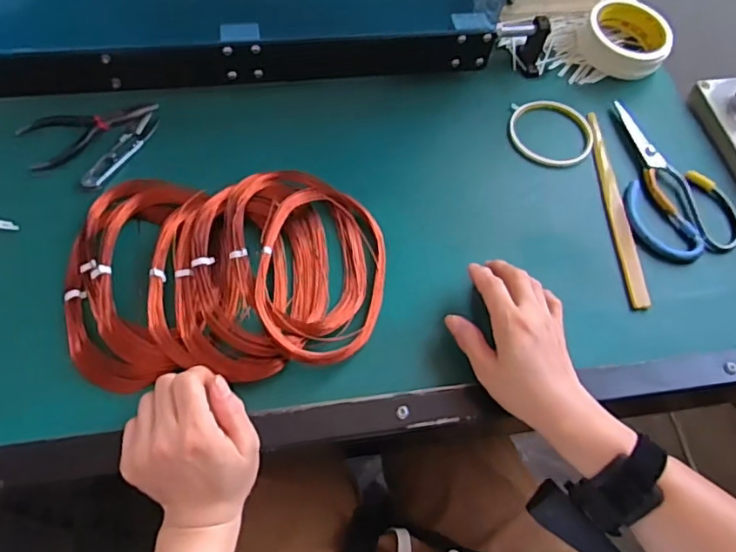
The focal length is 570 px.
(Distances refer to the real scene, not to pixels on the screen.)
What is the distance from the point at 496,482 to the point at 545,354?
0.204m

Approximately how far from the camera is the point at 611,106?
0.624 meters

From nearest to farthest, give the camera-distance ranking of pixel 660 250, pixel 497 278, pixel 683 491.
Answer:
pixel 683 491 → pixel 497 278 → pixel 660 250

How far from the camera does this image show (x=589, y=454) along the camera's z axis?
391mm

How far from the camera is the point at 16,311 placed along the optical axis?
1.533 feet

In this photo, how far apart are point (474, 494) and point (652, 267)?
0.275 m

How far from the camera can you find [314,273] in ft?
1.596

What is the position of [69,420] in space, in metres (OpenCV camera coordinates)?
(-0.228, 0.111, 0.432)

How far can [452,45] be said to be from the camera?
1.937 ft

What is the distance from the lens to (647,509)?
37.0 centimetres

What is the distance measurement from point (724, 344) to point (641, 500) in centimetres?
19.9

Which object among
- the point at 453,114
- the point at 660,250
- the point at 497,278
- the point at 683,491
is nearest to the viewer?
the point at 683,491

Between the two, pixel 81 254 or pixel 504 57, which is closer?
pixel 81 254

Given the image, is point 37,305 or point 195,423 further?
point 37,305

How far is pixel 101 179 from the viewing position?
0.523 metres

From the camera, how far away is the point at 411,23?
780 millimetres

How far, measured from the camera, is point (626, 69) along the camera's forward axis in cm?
64.2

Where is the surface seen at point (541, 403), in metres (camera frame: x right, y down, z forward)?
(0.124, 0.091, 0.405)

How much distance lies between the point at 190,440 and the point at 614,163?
48.3 cm

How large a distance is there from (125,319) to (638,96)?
594 millimetres

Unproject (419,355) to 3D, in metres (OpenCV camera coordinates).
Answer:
(0.042, 0.065, 0.463)

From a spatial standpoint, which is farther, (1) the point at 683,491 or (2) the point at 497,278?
(2) the point at 497,278

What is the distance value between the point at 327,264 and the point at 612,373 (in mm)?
281
